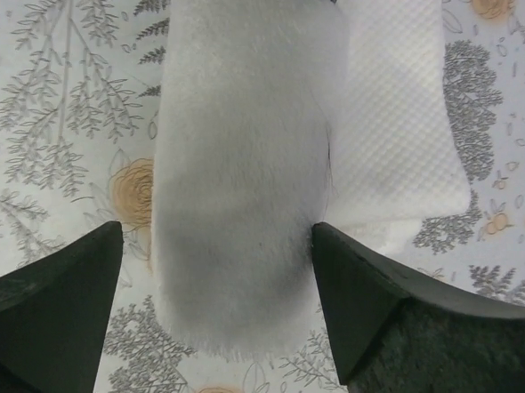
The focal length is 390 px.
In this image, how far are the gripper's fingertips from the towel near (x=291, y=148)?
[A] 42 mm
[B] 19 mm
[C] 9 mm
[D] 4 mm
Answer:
A
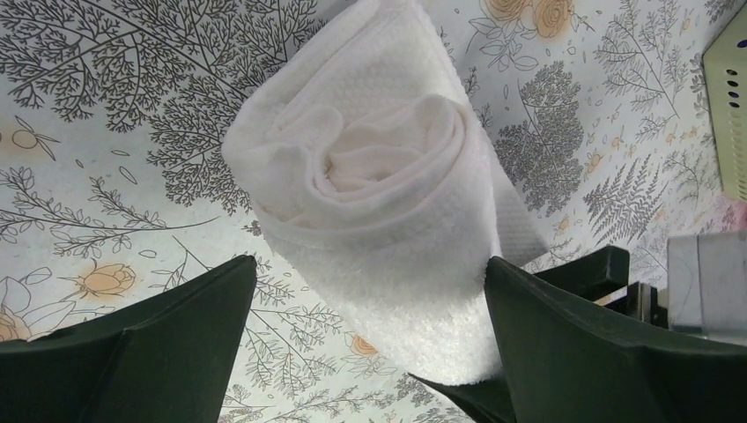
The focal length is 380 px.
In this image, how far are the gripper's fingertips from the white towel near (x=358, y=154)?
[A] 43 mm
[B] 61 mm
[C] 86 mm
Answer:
A
